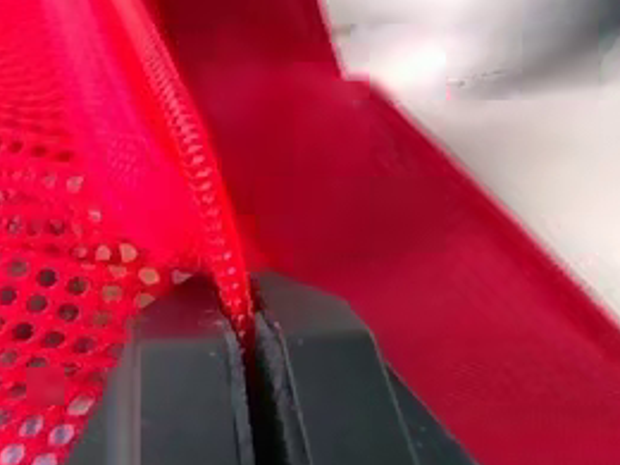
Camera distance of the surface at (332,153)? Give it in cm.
16.0

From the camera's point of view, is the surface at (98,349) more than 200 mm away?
No.

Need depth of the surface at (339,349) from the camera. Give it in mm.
74

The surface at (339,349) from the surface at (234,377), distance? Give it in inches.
0.3

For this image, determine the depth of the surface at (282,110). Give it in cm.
16.5

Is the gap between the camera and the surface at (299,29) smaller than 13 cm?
No.

